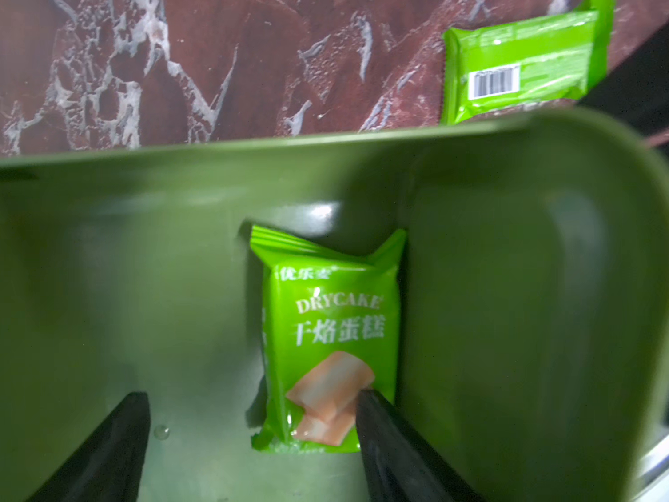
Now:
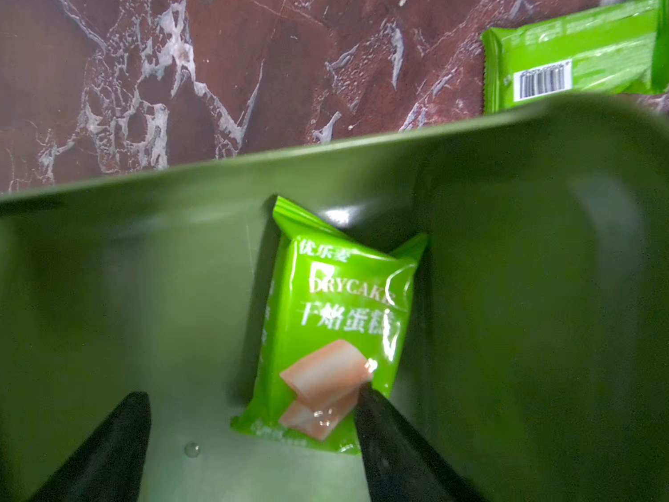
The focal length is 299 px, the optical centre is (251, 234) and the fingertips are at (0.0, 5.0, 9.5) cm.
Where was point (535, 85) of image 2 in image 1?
[488, 85]
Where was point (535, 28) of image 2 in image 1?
[490, 31]
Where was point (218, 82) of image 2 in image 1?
[192, 63]
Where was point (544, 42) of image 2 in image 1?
[497, 45]
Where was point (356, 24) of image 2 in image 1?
[328, 15]
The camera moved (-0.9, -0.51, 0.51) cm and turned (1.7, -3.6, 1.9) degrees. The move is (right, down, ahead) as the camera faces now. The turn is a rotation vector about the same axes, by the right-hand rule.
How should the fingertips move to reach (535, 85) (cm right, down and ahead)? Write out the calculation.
In image 1: (488, 85)
Lens distortion: small
Corrected for the turn = (488, 85) rotated by (-1.7, 3.6, -1.9) degrees = (511, 80)
Parallax in x = 511 - 535 = -24 px
Pixels from centre = 511 - 251 = 260 px
Depth = (focal length · move right - pixels from centre · move ahead) / parallax = (299 · (-0.9) - 260 · 0.51) / (-24) = (-269.1 - 132.6) / (-24) = -401.7 / (-24) = 16.7 cm
Right of the camera ≈ 15.9 cm
Down from the camera ≈ -7.9 cm
Offset = (right, down, depth) - fingertips = (15.9, -7.9, 16.7) - (0.0, 5.0, 9.5) = (15.9, -12.9, 7.2) cm
Would closing now pinch that exact spot? no
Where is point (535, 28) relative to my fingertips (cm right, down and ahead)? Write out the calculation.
In image 1: (490, 31)
Lens distortion: small
Corrected for the turn = (490, 31) rotated by (-1.7, 3.6, -1.9) degrees = (510, 25)
Parallax in x = 510 - 535 = -25 px
Pixels from centre = 510 - 251 = 259 px
Depth = (focal length · move right - pixels from centre · move ahead) / parallax = (299 · (-0.9) - 259 · 0.51) / (-25) = (-269.1 - 132.09) / (-25) = -401.19 / (-25) = 16.0 cm
Right of the camera ≈ 15.2 cm
Down from the camera ≈ -10.4 cm
Offset = (right, down, depth) - fingertips = (15.2, -10.4, 16.0) - (0.0, 5.0, 9.5) = (15.2, -15.4, 6.5) cm
Would closing now pinch that exact spot? no
